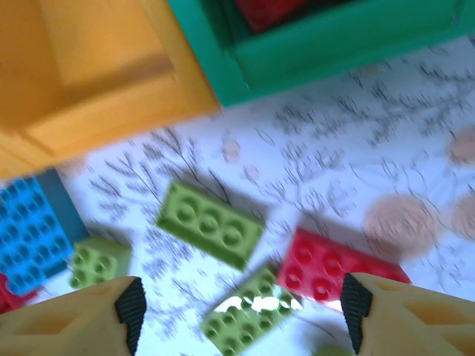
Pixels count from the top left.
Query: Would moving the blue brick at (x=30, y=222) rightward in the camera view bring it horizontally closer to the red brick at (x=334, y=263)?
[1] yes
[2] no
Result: [1]
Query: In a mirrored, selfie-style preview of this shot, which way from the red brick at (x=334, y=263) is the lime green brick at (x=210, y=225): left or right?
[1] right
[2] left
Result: [1]
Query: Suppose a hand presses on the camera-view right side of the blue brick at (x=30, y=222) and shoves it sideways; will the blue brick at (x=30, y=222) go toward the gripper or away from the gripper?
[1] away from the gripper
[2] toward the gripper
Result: [1]
